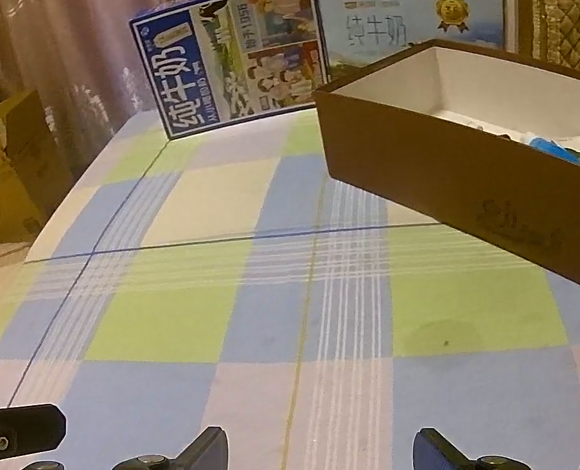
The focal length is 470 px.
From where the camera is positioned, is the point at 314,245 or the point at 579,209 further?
the point at 314,245

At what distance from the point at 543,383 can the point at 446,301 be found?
0.381 ft

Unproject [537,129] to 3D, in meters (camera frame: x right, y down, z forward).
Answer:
(0.328, -0.156, 0.581)

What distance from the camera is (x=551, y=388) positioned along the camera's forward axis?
0.30 meters

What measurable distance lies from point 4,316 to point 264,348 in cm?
35.5

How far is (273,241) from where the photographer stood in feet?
1.69

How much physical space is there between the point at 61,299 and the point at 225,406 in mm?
278

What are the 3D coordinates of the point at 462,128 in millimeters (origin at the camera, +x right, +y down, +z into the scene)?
(149, -99, 401)

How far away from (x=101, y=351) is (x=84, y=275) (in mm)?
144

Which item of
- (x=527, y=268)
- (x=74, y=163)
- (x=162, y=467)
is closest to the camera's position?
(x=162, y=467)

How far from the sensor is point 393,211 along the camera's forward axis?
0.52 m

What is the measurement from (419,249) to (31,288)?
1.536 feet

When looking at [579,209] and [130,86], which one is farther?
[130,86]

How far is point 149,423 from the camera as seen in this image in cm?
35.4

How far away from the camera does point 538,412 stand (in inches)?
11.48

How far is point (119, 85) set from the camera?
5.786 feet

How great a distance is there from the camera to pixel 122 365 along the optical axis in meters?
0.41

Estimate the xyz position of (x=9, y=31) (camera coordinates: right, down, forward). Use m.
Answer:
(-1.131, -0.884, 1.598)

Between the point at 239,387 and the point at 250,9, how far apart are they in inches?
21.83

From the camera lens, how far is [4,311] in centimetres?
52.3

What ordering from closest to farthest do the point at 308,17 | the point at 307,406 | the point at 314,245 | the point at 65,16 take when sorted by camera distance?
the point at 307,406, the point at 314,245, the point at 308,17, the point at 65,16

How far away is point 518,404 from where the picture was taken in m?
0.30

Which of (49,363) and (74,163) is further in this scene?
(74,163)
